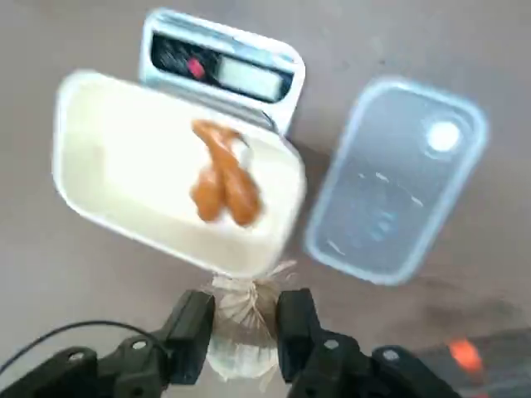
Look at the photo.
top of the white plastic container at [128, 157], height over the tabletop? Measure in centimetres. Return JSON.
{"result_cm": 9.5}
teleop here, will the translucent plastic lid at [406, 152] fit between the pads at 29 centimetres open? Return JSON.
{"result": true}
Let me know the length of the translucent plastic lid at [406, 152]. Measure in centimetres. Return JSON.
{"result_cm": 19.3}
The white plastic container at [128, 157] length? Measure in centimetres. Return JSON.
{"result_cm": 20.0}
